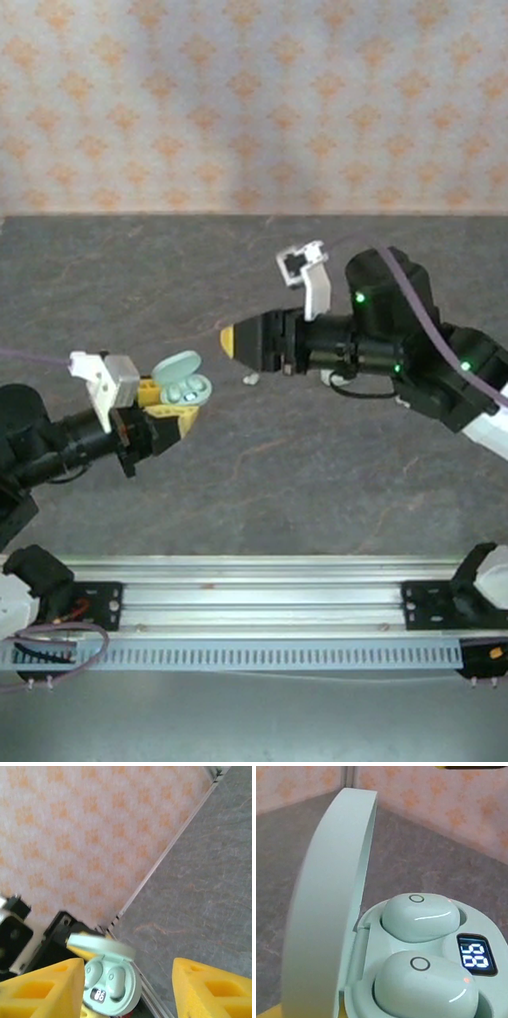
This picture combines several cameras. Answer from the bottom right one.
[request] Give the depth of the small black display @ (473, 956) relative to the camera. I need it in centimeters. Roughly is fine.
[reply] 8 centimeters
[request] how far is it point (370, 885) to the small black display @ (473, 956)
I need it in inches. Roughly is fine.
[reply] 22 inches
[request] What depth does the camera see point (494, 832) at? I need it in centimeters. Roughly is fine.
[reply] 80 centimeters
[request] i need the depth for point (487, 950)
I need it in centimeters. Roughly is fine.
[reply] 8 centimeters
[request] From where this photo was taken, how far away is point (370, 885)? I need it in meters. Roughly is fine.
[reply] 0.64 meters
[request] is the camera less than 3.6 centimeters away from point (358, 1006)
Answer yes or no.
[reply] no
